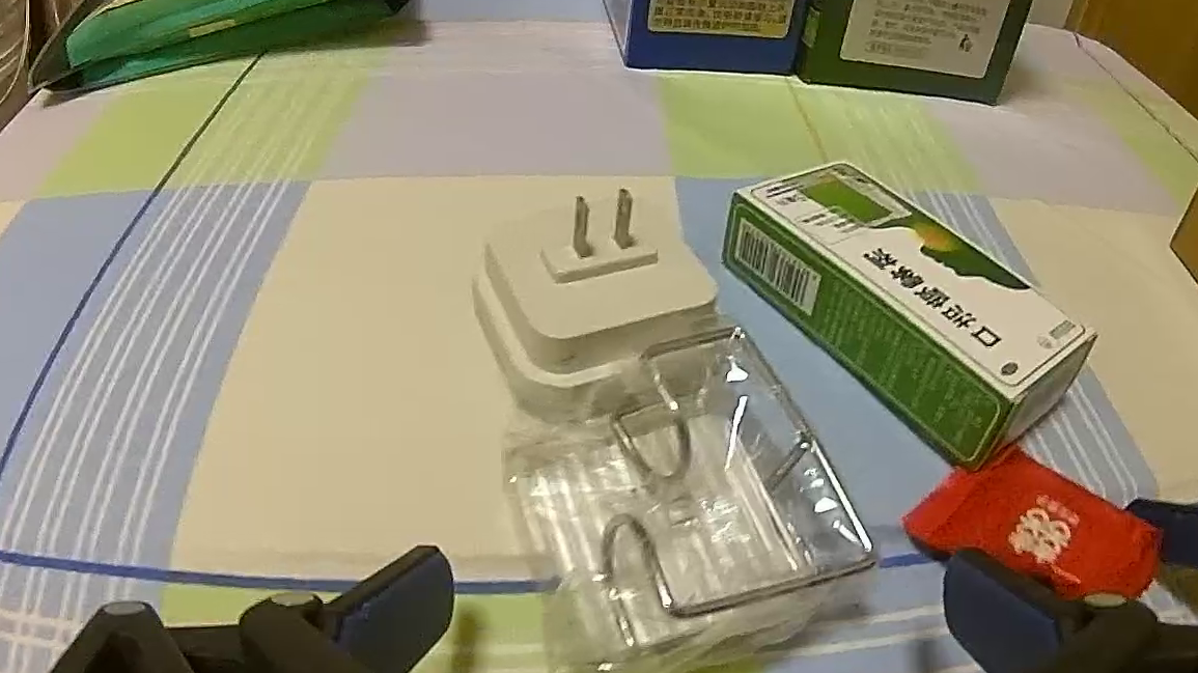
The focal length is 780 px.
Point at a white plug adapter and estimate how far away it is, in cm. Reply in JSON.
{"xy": [583, 286], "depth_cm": 20.7}
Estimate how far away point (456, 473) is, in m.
0.19
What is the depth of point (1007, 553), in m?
0.18
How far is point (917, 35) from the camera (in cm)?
37.8
